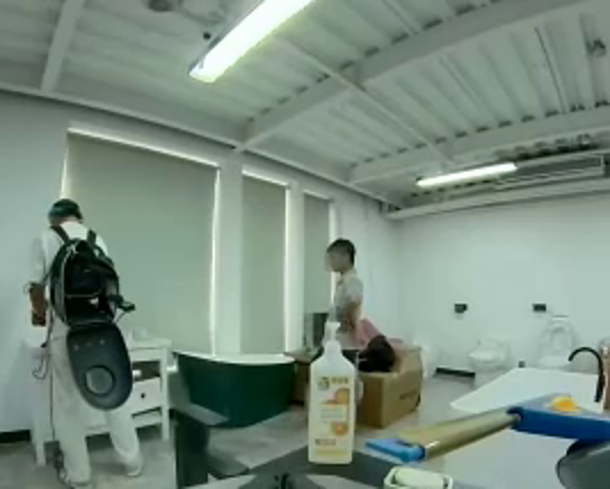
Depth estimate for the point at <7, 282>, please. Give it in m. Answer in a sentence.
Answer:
The camera sees the point at <7, 282> at a depth of 2.14 m.
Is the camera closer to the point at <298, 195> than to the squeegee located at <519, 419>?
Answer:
No
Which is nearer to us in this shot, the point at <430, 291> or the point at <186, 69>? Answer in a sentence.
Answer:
For the point at <430, 291> versus the point at <186, 69>, closer to the camera is the point at <186, 69>.
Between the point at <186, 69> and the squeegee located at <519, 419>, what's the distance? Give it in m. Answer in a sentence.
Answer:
In the real scene, the point at <186, 69> and the squeegee located at <519, 419> are separated by 3.19 m, point to point.
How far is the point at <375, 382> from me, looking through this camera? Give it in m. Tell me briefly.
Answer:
The point at <375, 382> is at a depth of 2.94 m.
